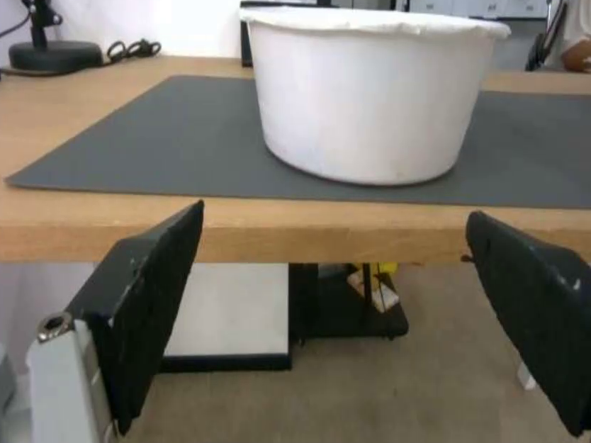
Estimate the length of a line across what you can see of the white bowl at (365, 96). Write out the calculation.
Real span ~ 17.9 cm
Edges: (257, 91), (474, 102)
Span in pixels = sqrt((474 - 257)**2 + (102 - 91)**2) = 217 px
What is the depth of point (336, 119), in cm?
25.8
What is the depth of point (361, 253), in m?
0.26
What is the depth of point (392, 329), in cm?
126.5
